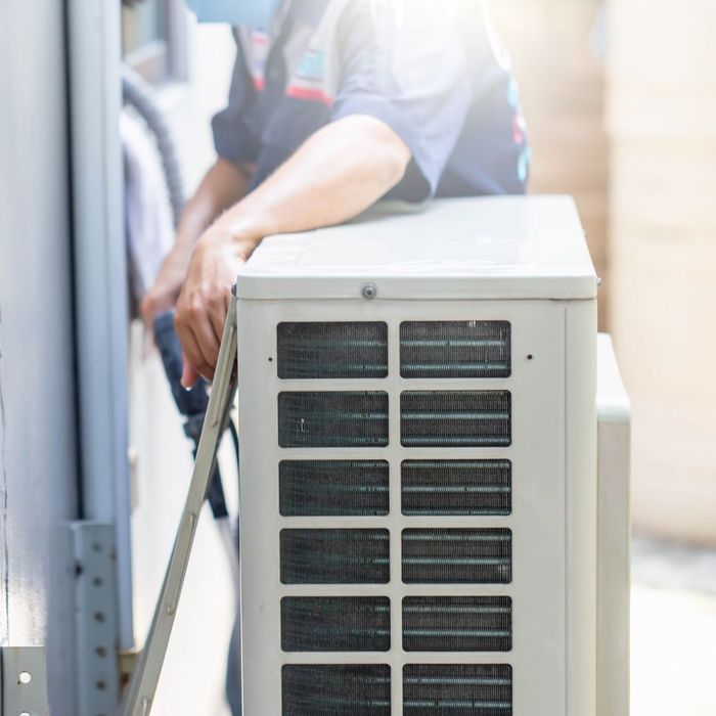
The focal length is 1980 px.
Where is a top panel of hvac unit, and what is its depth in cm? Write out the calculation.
Position in the image: (432, 255)
Edges: (241, 270), (585, 242)
Span in pixels = √((585 - 241)² + (270 - 242)²) = 345 px
Physical span ≈ 31.0 cm
Depth = focal length × physical span / span in pixels = 1980 × 31.0 / 345 = 177.9 cm
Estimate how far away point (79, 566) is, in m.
2.296
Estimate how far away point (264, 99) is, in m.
2.225
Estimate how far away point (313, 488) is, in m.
1.729
